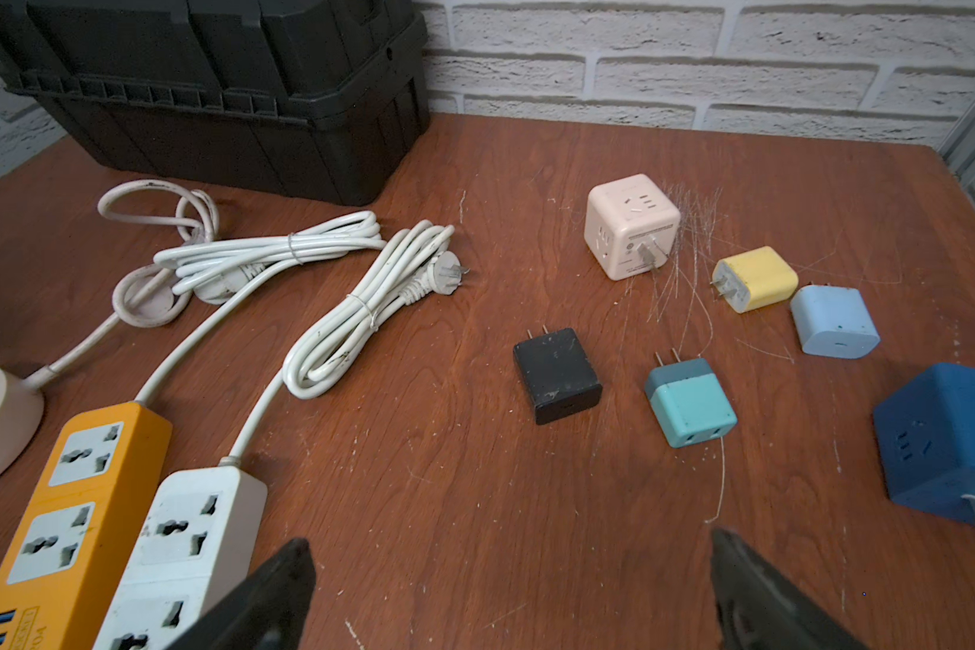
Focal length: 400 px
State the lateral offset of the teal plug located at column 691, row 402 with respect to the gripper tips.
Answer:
Right: 4.3 inches
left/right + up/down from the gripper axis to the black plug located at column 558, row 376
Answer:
Right: 1.0 inches; down: 2.1 inches
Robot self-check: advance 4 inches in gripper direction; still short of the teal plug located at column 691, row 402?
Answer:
Yes
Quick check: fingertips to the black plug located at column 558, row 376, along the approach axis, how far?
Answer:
Roughly 6.4 inches
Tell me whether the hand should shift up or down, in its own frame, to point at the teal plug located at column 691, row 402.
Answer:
Down
